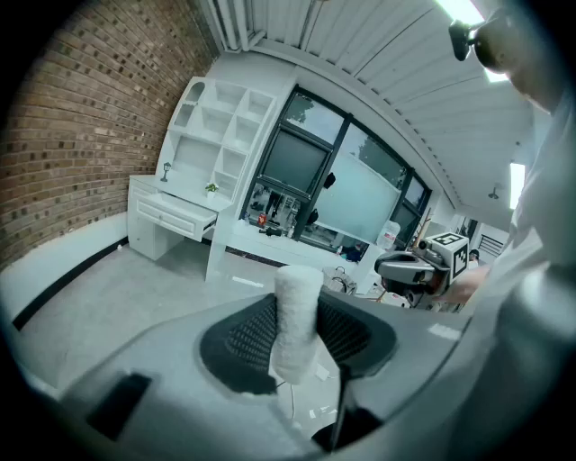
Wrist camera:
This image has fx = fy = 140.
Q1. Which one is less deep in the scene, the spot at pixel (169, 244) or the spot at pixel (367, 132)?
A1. the spot at pixel (169, 244)

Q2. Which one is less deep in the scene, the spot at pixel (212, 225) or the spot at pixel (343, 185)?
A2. the spot at pixel (212, 225)

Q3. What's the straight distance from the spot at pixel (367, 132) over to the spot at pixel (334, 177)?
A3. 1.00 metres

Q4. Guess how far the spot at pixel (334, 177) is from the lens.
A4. 1.92 metres

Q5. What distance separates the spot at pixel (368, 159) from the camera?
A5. 1.95 metres

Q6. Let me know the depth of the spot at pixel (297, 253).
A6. 1.89 metres

